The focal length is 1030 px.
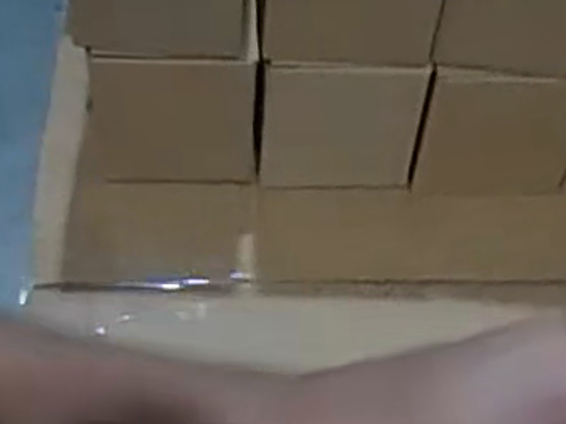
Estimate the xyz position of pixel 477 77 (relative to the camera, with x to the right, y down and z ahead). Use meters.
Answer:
(0.107, -0.075, 0.564)

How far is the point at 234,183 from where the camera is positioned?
0.62 meters

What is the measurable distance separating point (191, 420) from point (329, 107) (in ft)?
1.04

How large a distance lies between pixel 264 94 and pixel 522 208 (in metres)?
0.19

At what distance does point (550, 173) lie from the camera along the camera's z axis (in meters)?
0.63

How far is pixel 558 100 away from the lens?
1.910ft

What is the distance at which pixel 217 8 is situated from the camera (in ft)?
1.68

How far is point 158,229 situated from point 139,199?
0.083 ft

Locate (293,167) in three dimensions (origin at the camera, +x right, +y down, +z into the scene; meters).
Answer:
(0.006, -0.027, 0.611)

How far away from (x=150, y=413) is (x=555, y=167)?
393mm

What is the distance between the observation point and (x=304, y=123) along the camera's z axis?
0.58 metres

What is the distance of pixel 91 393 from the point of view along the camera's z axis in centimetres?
31.7

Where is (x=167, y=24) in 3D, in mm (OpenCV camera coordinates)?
(-59, -96, 524)

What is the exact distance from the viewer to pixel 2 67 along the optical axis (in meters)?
1.79

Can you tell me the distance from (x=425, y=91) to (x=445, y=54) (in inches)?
0.91

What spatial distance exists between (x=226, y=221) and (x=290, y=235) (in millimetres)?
43

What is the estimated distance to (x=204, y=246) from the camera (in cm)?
64.6

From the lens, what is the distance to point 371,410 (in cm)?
25.2
